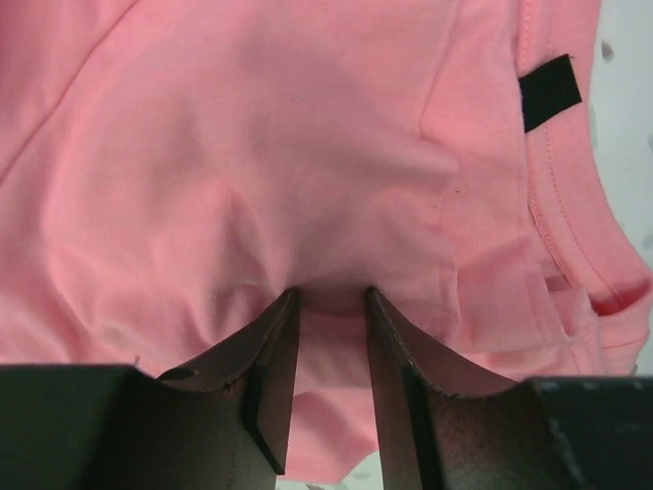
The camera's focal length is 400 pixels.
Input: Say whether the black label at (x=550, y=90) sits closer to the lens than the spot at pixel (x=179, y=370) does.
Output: Nope.
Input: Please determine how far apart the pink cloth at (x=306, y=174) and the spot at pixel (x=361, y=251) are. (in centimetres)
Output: Around 3.1 centimeters.
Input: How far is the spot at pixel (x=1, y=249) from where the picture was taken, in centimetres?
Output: Around 13.9 centimeters.
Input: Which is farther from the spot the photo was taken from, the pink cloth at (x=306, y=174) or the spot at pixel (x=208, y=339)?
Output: The spot at pixel (x=208, y=339).
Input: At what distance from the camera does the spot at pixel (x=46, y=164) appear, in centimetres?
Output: Around 13.1 centimeters.
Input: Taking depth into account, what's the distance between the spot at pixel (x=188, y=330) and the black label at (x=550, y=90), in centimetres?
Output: Around 14.2 centimeters.
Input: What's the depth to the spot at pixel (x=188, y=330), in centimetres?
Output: Around 14.6 centimeters.
